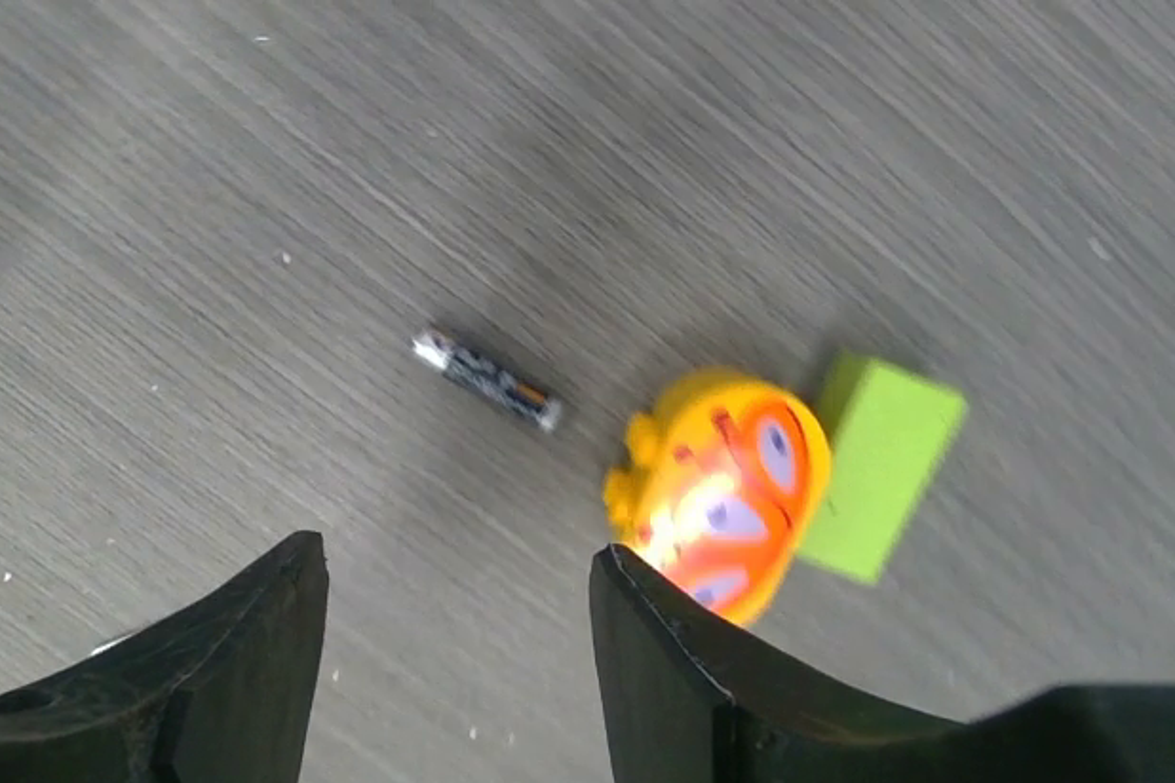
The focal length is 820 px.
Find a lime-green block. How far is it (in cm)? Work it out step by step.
Pixel: (890, 413)
Edges: (824, 567), (907, 371)
Span in the image = √((907 − 824)² + (567 − 371)²) = 213 px
Actual span ≈ 5.0 cm
Distance = focal length × actual span / span in the image = 820 × 5.0 / 213 = 19.2 cm
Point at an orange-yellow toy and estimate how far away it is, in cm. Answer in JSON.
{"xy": [717, 493], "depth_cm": 19.2}
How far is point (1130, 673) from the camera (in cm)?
22.8
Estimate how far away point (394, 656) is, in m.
0.244
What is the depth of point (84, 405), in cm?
23.3
